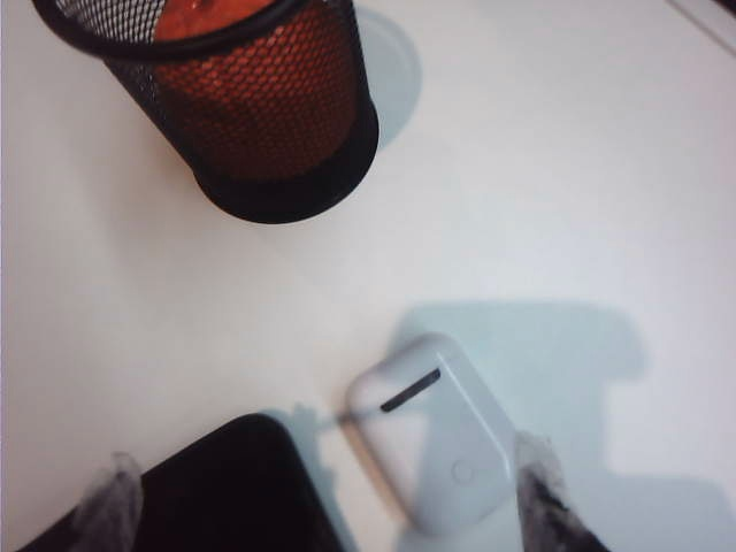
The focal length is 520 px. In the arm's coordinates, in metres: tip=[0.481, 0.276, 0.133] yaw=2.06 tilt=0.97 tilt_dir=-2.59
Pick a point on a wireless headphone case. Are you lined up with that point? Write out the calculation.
Wireless headphone case: pixel (435, 430)
Going straight down, the gripper lands at: (372, 492)
Offset right in the image ≈ 0.021 m
Offset up in the image ≈ 0.017 m
Image right, in the arm's axes = (cos(yaw), sin(yaw)) = (cos(2.06), sin(2.06)) = (-0.470, 0.883)
Image up, in the arm's axes = (-sin(yaw), cos(yaw)) = (-0.883, -0.470)
Move = offset right × image right + offset up × image up = 0.021 × (-0.470, 0.883) + 0.017 × (-0.883, -0.470) = (-0.025, 0.011) m
Target = tip + move = (0.481, 0.276) + (-0.025, 0.011) = (0.456, 0.287) m
Length of the move = √((-0.025)² + 0.011²) = 0.027 m
Lined up (within 0.02 m)? 0.027 ≥ 0.02, so no
